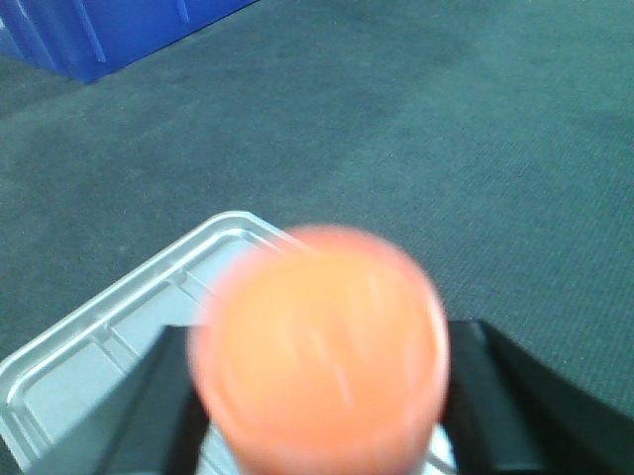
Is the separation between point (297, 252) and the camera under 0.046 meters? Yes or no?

no

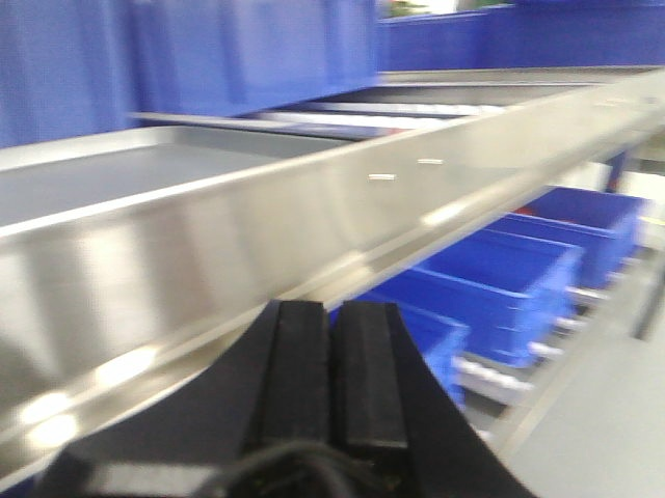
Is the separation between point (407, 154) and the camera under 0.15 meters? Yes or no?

no

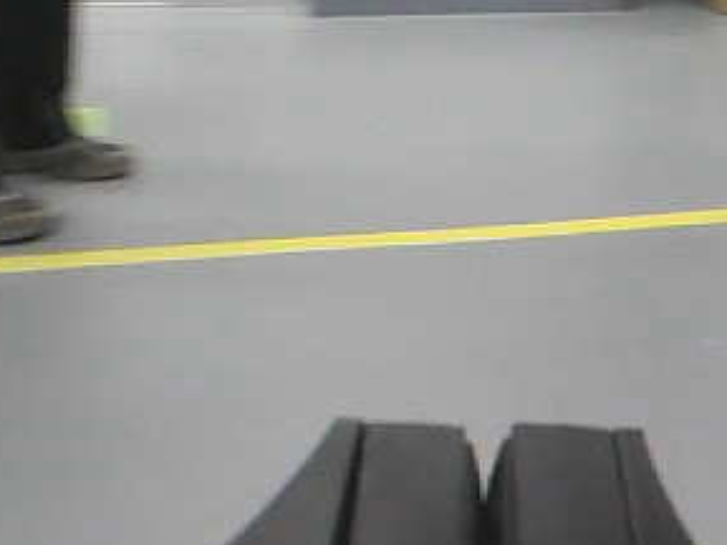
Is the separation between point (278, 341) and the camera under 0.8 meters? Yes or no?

no

